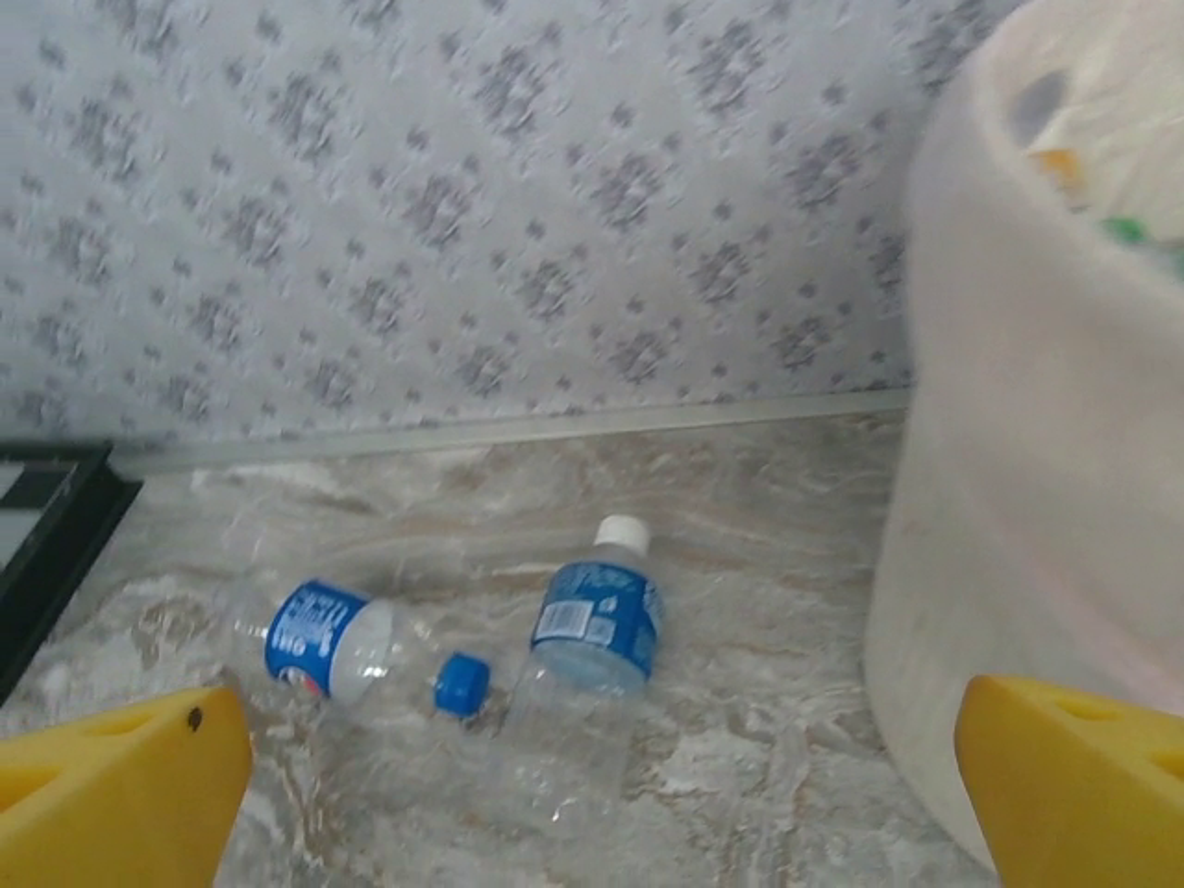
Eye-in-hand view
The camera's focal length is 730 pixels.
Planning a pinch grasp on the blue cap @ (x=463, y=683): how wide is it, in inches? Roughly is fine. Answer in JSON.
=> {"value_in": 1}
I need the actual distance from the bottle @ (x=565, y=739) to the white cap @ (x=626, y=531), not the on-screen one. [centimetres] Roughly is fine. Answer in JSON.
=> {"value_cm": 12}
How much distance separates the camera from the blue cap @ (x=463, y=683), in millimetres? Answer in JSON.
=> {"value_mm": 369}
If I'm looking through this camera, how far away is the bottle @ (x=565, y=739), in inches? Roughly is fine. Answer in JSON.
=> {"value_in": 15}
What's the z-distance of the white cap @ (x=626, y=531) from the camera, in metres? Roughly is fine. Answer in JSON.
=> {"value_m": 0.41}
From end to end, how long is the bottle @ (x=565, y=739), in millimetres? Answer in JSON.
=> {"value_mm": 164}
